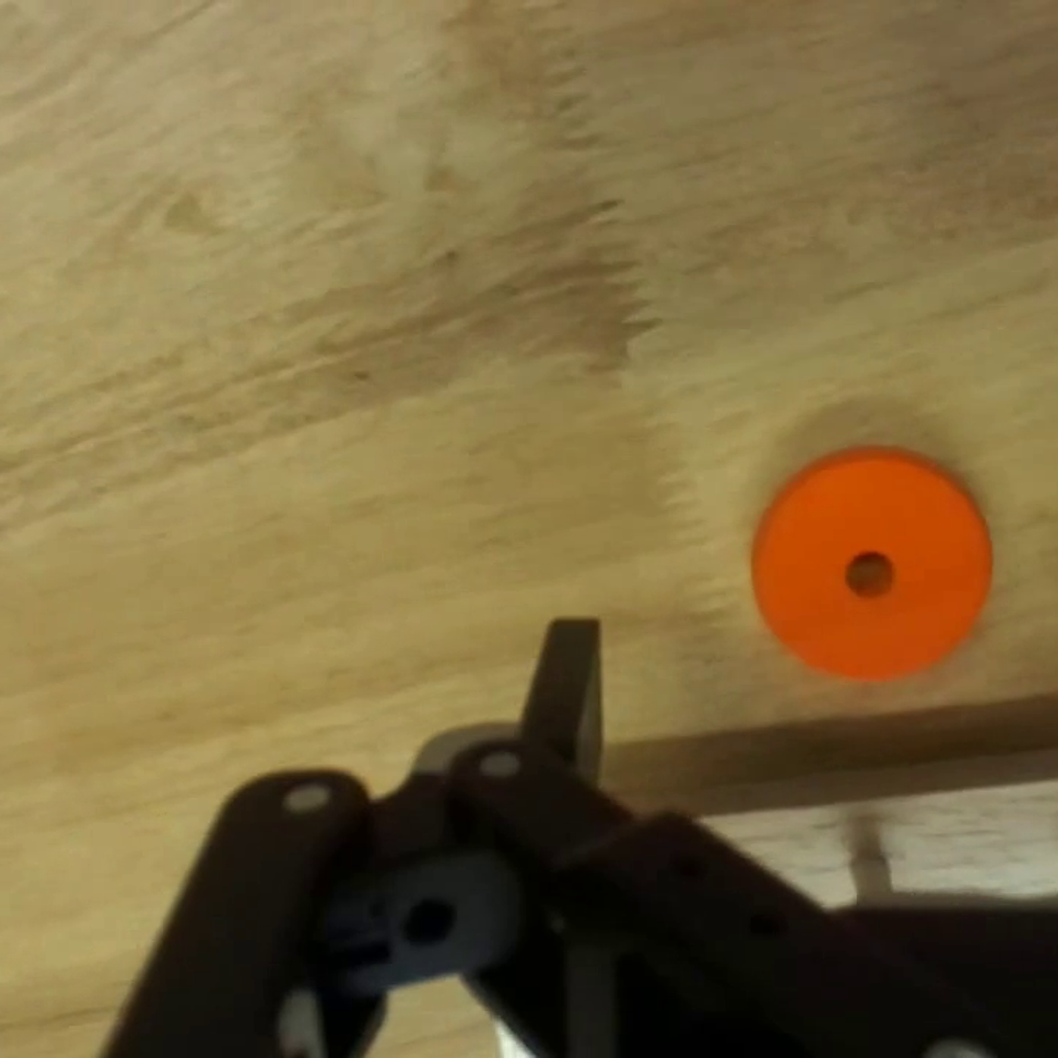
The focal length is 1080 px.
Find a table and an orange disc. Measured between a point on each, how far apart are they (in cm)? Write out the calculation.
Table: at (181, 589), depth ~ 18.5 cm
Orange disc: at (820, 567), depth ~ 17.1 cm
Offset across the image ~ 10.8 cm
Depth offset = 18.5 - 17.1 = 1.4 cm
Straight-line distance = sqrt(offset across the image**2 + depth offset**2) = sqrt(10.8**2 + 1.4**2) = 10.9 cm
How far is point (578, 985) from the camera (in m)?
0.10
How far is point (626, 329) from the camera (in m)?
0.17
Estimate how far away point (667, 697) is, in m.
0.18
